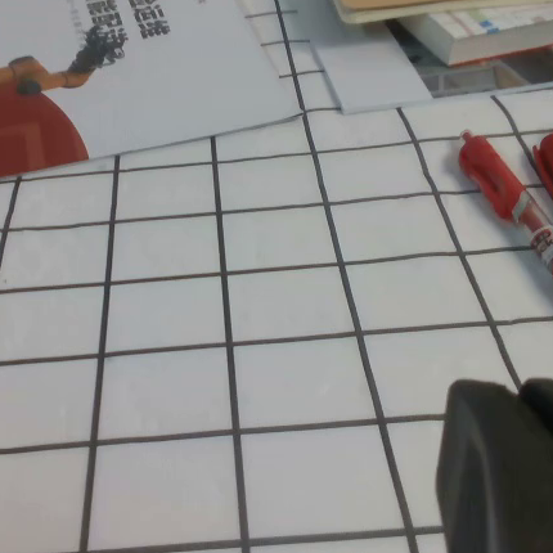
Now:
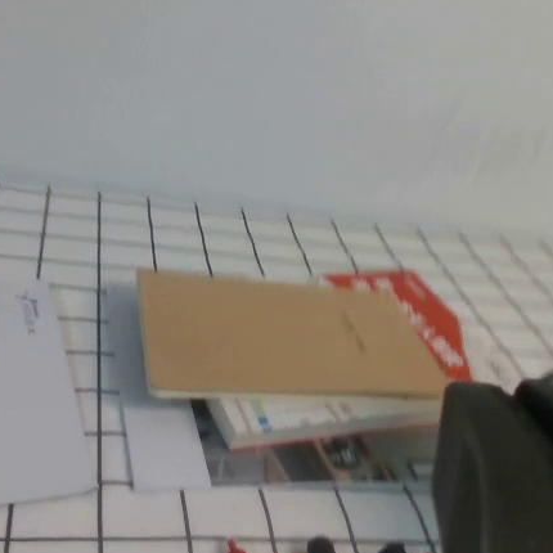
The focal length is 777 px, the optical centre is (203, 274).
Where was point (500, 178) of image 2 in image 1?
out of view
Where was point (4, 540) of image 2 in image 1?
[211, 163]
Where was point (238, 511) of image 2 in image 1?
[470, 115]
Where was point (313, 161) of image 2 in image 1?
out of view
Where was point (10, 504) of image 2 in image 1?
[211, 137]
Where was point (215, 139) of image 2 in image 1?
out of view
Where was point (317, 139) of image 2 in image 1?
out of view
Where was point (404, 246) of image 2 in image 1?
out of view
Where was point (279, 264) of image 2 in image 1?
out of view
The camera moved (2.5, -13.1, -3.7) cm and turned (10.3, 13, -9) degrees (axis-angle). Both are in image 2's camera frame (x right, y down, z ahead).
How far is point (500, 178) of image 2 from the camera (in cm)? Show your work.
Same point in image 1: out of view, so can't triangulate
Estimated depth ≈ 81.9 cm
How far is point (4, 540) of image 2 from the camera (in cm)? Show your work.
Same point in image 1: (211, 163)
Lens distortion: small
Corrected for the turn = (211, 163) rotated by (-10.3, -13, 9) degrees = (40, 291)
Disparity in y = 291 - 540 = -249 px
Pixels from centre = 291 - 274 = 17 px
Depth = (focal length × move down - pixels from centre × move ahead) / disparity = (777 × (-13.1) - 17 × (-3.7)) / (-249) = (-10178.7 - (-62.9)) / (-249) = -10115.8 / (-249) = 40.6 cm
